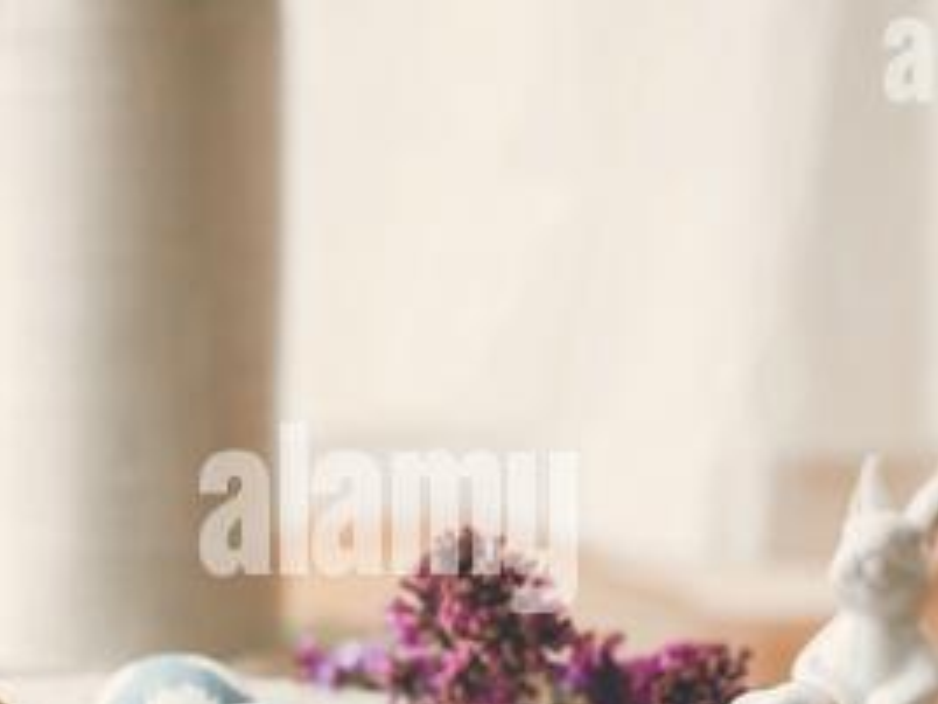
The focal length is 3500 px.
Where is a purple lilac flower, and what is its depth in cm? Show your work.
Position in the image: (523, 656)
Edge pixels: (302, 646), (736, 695)
Span in the image = √((736 - 302)² + (695 - 646)²) = 437 px
Actual span ≈ 11.8 cm
Depth = focal length · actual span / span in the image = 3500 · 11.8 / 437 = 94.5 cm
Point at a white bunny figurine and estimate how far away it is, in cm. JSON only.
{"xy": [880, 663], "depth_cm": 84.9}
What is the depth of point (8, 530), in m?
1.227
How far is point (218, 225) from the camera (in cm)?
122.0
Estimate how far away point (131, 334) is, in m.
1.206
